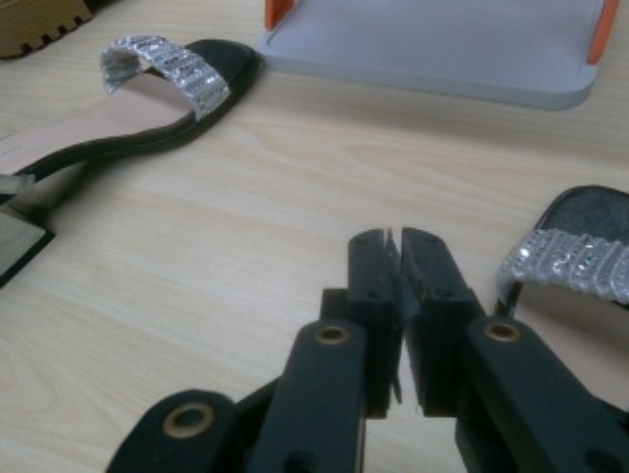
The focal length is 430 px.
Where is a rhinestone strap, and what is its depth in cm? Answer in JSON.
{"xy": [182, 68], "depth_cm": 28.6}
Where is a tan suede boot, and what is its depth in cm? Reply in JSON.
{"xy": [12, 24], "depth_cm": 38.8}
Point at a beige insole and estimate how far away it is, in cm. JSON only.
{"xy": [149, 103], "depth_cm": 30.2}
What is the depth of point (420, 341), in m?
0.081
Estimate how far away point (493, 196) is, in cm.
23.2
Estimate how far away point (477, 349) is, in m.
0.069
